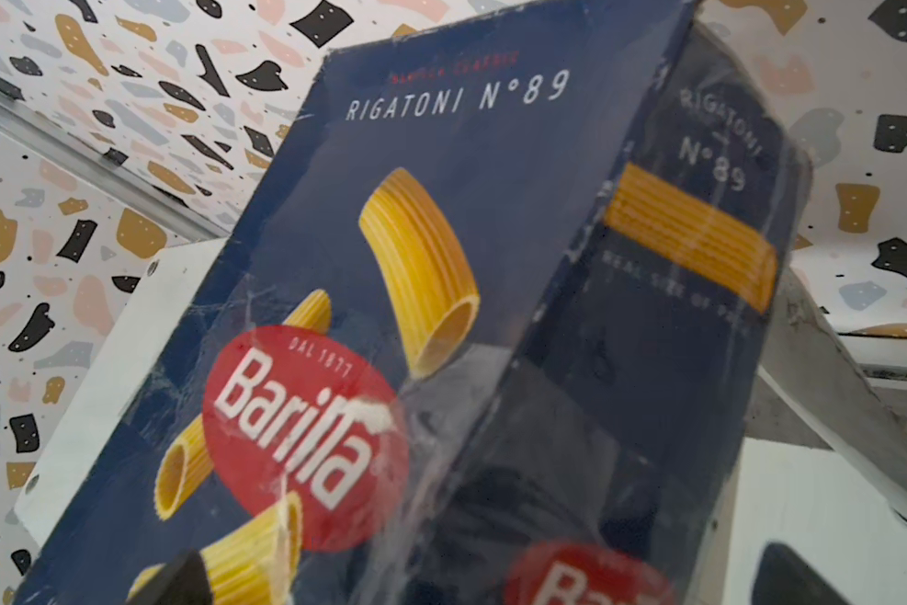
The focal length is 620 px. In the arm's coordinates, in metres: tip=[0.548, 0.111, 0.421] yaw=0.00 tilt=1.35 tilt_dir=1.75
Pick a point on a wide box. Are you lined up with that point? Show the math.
Wide box: pixel (431, 428)
Spot straight below the gripper: (473, 578)
Offset right in the image ≈ 0.004 m
Offset up in the image ≈ 0.015 m
Image right, in the arm's axes = (cos(yaw), sin(yaw)) = (cos(0.00), sin(0.00)) = (1.000, 0.000)
Image up, in the arm's axes = (-sin(yaw), cos(yaw)) = (0.000, 1.000)
Move = offset right * image right + offset up * image up = 0.004 * (1.000, 0.000) + 0.015 * (0.000, 1.000) = (0.004, 0.015) m
New position = tip + move = (0.548, 0.111) + (0.004, 0.015) = (0.552, 0.126) m
Distance to move = sqrt(0.004^2 + 0.015^2) = 0.016 m
Lined up (within 0.02 m)? 0.016 < 0.02, so yes
